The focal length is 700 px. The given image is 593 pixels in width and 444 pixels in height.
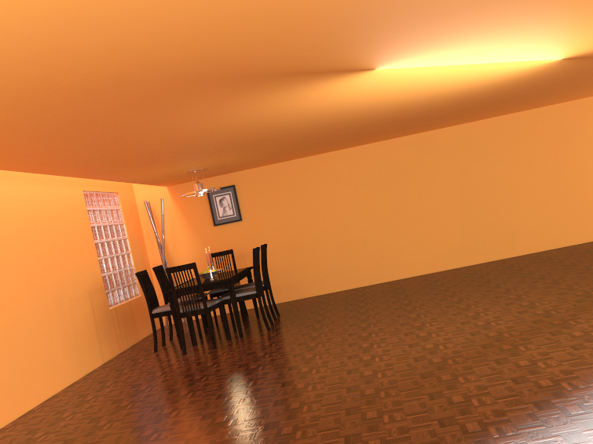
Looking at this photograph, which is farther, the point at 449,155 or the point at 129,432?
the point at 449,155

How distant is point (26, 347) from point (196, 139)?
207 cm

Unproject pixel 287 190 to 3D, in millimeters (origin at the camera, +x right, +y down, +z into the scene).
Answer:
(-115, -393, 8670)

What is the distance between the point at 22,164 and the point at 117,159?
33.2 inches

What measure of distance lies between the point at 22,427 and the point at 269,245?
14.6 ft

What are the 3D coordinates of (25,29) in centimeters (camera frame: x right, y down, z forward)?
(-80, -57, 210)

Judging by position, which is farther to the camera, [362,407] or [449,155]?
[449,155]

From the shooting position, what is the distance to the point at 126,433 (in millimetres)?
3945

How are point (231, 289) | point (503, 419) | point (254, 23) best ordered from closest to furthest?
point (254, 23) < point (503, 419) < point (231, 289)

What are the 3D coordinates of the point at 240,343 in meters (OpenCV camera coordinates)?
(-0.50, 1.09, 6.21)

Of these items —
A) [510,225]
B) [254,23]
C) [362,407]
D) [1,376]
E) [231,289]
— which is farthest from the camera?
[510,225]

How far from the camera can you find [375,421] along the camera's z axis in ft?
10.5

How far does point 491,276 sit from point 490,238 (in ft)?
4.56

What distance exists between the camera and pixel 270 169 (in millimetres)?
8681

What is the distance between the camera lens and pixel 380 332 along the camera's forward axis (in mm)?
5392

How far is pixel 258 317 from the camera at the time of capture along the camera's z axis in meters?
7.68

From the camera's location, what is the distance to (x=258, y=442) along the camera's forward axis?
327 cm

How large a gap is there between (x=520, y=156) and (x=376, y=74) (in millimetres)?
4967

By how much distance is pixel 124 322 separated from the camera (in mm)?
7514

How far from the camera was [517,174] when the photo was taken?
8.43 metres

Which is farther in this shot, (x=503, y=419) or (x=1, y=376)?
(x=1, y=376)

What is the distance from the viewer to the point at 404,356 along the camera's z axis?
14.4 ft

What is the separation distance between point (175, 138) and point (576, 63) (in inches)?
119
